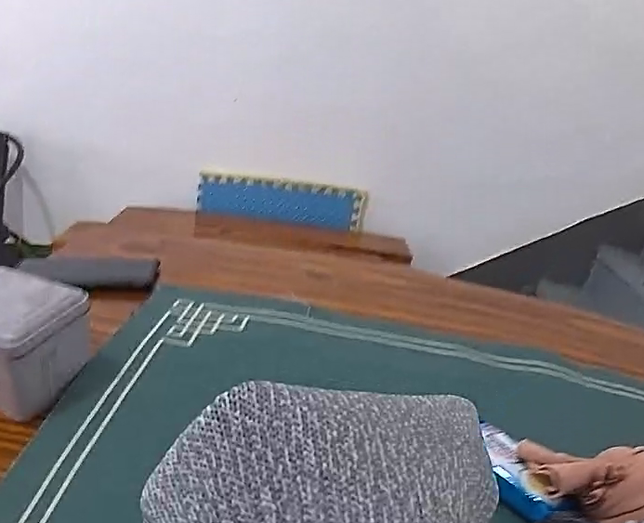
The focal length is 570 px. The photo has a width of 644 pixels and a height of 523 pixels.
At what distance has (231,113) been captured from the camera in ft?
6.411

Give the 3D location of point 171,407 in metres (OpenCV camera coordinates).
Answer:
(-0.104, 0.097, 0.374)

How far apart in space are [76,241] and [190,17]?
1.417m

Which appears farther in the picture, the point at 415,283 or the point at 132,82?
the point at 132,82

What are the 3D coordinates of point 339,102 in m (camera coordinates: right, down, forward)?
(0.058, -0.560, 1.942)

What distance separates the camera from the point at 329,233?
1975mm

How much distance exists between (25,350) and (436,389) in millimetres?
312

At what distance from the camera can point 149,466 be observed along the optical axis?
12.31 inches

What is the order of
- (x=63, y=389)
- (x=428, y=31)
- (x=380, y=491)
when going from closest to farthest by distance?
(x=380, y=491) → (x=63, y=389) → (x=428, y=31)

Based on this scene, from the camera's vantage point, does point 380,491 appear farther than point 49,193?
No

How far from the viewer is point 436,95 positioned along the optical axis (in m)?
1.925

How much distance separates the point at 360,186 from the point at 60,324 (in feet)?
5.718

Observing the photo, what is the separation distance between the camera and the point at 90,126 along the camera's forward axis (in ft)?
6.394

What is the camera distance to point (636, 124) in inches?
75.55

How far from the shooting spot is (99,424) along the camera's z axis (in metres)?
0.343

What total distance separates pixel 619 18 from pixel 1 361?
7.150ft

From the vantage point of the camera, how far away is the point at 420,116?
6.400 feet
